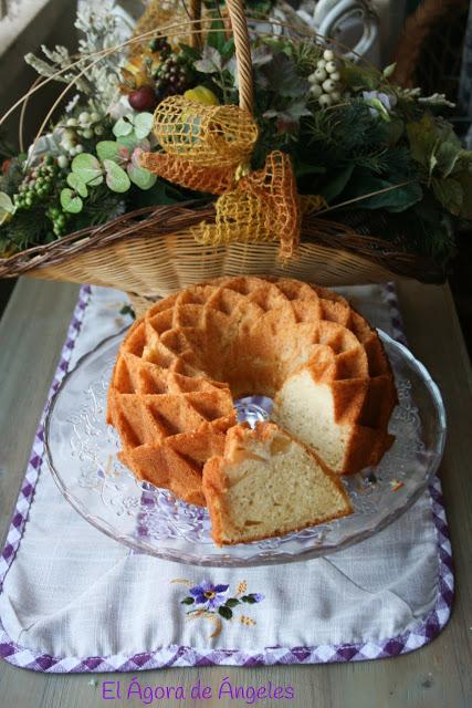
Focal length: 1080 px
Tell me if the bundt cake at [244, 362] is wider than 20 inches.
no
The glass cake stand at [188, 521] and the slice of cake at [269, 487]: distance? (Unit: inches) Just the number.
3.0
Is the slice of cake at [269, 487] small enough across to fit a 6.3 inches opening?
yes
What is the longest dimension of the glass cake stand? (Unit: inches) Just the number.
12.7
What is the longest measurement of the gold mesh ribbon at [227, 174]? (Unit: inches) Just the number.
6.7
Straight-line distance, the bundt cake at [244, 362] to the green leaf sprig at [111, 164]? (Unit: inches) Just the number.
8.6
